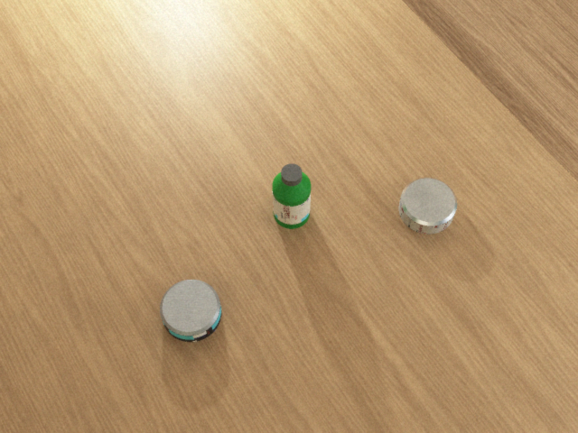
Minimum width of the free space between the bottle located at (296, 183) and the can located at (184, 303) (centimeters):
15.0 cm
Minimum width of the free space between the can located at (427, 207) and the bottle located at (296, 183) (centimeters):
13.7 cm
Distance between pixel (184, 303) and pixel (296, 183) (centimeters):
23.1 cm
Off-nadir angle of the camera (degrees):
29 deg
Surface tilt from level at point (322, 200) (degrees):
0 deg
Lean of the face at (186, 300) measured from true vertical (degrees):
90 deg
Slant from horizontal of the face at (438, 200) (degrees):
0 deg
